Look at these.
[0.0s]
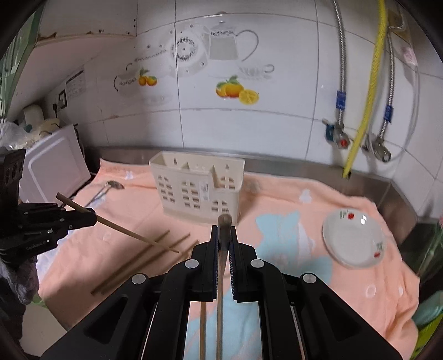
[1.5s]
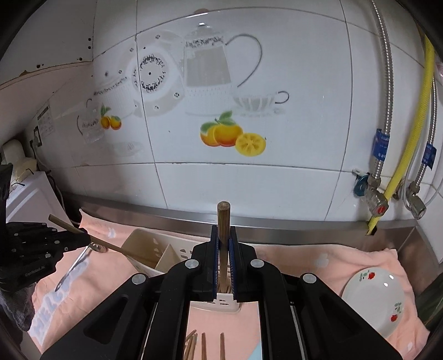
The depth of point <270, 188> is 0.278 m.
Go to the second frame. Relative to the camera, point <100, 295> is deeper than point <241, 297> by 0.199 m.
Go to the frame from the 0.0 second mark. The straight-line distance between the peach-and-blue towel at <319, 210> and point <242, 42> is 0.446 m.
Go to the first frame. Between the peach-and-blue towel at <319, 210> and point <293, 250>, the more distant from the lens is the peach-and-blue towel at <319, 210>.
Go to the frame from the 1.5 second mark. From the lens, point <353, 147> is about 0.202 m away.
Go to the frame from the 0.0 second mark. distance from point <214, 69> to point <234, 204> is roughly 0.306 m
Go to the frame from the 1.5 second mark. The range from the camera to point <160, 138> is 0.271 m.
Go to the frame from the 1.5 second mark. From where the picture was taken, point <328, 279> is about 0.275 m away.
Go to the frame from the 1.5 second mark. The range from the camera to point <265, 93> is 0.199 m.
